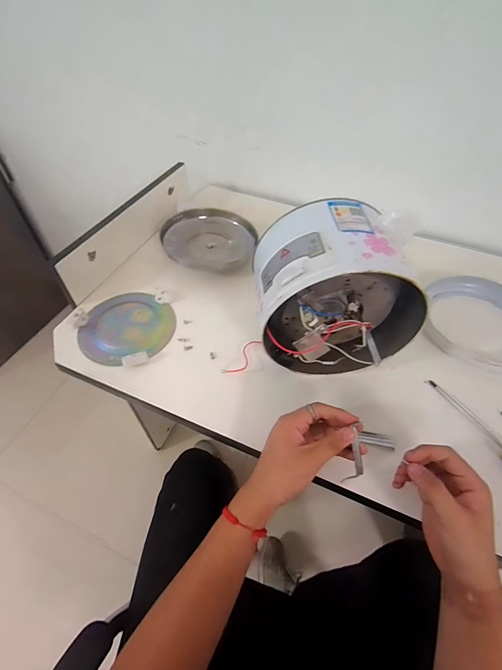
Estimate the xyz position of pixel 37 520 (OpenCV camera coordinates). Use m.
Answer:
(-0.645, 0.559, 0.974)

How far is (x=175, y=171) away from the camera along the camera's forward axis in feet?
2.30

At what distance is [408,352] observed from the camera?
517 millimetres

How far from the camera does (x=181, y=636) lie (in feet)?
1.00

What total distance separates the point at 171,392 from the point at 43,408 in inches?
35.81

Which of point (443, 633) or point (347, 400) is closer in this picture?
point (443, 633)

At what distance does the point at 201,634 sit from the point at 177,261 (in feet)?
1.77

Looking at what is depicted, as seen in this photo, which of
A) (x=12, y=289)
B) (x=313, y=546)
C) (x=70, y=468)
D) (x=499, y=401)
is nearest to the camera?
(x=499, y=401)

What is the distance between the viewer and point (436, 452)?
0.35 m

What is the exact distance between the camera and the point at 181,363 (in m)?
0.52

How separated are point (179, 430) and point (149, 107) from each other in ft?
3.14

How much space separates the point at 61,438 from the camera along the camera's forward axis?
1.11m

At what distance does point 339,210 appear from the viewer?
1.316ft

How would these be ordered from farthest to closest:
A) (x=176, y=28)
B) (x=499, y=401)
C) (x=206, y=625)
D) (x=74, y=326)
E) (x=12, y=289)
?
(x=12, y=289), (x=176, y=28), (x=74, y=326), (x=499, y=401), (x=206, y=625)

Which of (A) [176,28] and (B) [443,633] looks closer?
(B) [443,633]

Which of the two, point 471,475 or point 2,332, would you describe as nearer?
point 471,475

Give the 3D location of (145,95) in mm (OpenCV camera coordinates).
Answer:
(-267, -606, 817)

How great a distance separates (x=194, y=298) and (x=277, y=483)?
349mm

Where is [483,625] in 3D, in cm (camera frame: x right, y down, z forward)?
(21.7, 27.1, 30.2)

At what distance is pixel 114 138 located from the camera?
886 millimetres

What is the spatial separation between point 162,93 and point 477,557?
106.8cm

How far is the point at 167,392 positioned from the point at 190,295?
185 mm

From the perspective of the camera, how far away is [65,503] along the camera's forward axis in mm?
1000
